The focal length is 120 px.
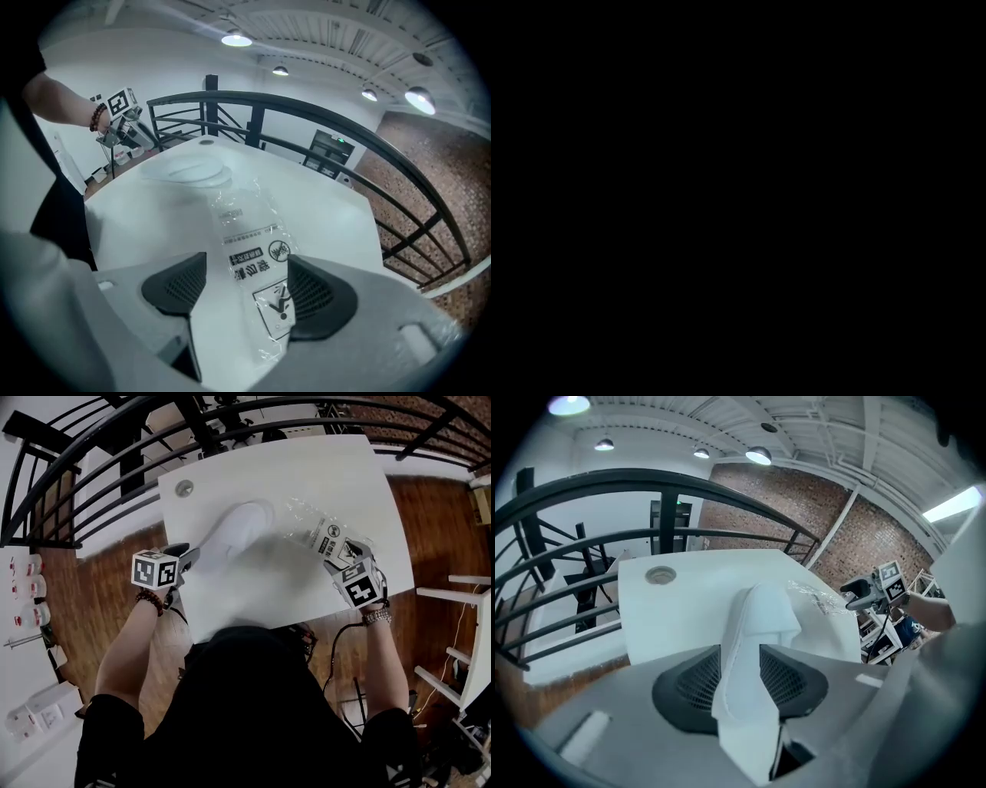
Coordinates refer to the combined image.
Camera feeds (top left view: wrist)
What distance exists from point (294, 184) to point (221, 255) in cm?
27.1

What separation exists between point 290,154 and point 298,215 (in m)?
4.710

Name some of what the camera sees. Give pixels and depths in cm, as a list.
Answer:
- bag [257,245]: 19.2 cm

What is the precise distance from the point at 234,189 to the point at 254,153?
21.5 centimetres

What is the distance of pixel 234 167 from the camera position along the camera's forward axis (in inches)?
13.99

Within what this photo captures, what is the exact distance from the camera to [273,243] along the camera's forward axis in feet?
0.651

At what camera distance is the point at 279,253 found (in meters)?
0.185

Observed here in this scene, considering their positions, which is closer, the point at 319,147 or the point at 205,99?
the point at 205,99

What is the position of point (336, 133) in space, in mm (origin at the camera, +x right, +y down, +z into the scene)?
(3793, -2673, 3787)

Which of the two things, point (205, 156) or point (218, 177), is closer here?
point (218, 177)

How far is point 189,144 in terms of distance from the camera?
0.456 metres

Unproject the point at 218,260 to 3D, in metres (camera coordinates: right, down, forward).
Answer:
(-0.044, 0.101, 0.168)

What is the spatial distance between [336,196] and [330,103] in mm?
5142

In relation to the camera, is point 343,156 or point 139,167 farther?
point 343,156

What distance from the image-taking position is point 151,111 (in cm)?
105.7

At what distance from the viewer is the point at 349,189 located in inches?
13.88

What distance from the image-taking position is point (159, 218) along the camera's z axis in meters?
0.206

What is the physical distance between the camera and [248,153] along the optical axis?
16.89 inches
